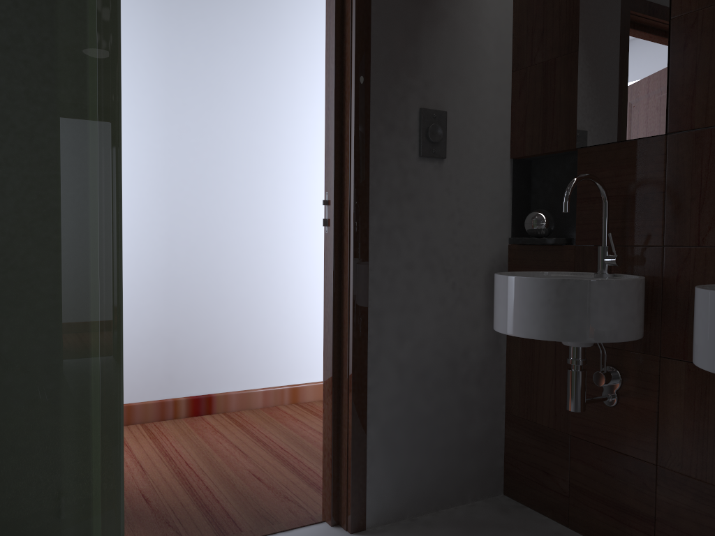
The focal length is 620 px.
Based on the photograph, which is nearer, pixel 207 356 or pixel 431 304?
pixel 431 304

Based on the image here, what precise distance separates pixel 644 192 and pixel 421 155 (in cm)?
70

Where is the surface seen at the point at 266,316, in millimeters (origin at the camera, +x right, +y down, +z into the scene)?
(-521, 278, 3541)

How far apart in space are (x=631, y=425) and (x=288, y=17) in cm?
281

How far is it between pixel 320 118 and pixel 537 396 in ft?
7.08

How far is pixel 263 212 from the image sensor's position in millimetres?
3507

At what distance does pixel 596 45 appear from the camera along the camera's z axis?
1.95m

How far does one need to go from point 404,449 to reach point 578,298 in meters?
0.85

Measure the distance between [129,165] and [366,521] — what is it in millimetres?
2111

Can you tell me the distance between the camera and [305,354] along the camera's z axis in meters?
3.67

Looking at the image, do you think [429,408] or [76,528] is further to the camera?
[429,408]

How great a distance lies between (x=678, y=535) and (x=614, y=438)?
1.00ft

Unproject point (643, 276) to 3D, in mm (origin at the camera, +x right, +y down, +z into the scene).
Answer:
(843, 24, 1825)

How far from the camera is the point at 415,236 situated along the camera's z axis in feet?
6.91

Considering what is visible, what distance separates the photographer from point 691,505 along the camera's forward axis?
171 centimetres

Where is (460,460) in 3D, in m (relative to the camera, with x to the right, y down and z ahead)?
(0.37, 0.70, 2.25)

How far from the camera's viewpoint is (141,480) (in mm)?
2452

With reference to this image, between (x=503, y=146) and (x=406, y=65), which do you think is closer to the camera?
(x=406, y=65)

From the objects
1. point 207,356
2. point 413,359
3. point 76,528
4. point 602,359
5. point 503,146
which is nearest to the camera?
point 76,528

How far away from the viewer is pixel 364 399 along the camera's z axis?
2.03 meters

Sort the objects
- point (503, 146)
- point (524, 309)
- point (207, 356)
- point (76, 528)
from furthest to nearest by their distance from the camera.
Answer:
point (207, 356) > point (503, 146) > point (524, 309) > point (76, 528)

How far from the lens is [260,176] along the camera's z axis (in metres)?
3.49

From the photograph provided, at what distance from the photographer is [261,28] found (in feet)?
11.3
